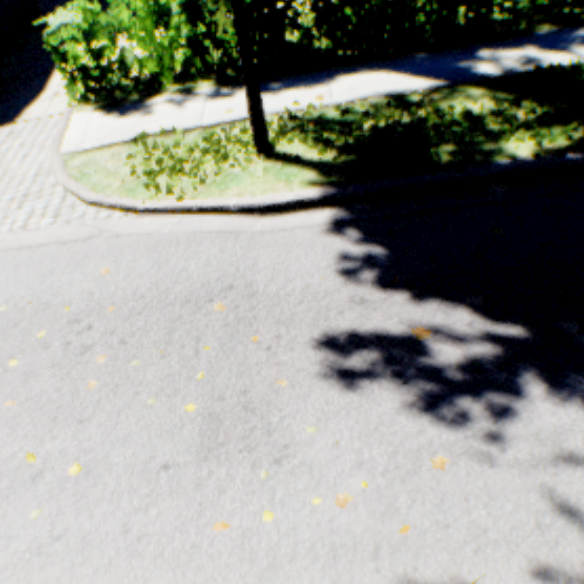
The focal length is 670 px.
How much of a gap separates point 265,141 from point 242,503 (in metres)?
4.71

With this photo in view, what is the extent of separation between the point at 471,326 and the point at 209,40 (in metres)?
6.38

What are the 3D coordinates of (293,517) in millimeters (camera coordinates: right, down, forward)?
(-4, 1467, 4219)

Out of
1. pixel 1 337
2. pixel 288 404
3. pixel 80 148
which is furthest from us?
pixel 80 148

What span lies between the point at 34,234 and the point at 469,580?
5913mm

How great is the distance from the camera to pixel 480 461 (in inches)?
174

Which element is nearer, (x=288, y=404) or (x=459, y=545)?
(x=459, y=545)

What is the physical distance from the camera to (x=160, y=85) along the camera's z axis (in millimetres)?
10251

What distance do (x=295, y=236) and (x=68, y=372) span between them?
8.52 ft

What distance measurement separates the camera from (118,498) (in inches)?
177

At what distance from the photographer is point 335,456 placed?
4.57 m

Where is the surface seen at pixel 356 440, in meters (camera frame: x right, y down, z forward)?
(0.43, 1.05, 4.67)

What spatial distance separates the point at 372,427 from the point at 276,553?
1177mm

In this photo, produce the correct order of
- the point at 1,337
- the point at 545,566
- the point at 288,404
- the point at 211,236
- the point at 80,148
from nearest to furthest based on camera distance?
the point at 545,566 → the point at 288,404 → the point at 1,337 → the point at 211,236 → the point at 80,148

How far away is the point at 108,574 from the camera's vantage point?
4017mm

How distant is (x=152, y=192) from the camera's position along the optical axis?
303 inches

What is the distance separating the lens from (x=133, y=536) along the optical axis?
4.22 m

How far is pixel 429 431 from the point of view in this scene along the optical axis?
4657mm

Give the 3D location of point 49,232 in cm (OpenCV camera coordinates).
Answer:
(-278, -66, 751)

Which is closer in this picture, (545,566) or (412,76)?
(545,566)

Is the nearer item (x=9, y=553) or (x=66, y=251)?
(x=9, y=553)

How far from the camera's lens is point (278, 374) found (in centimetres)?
528

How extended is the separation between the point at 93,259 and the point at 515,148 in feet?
14.5
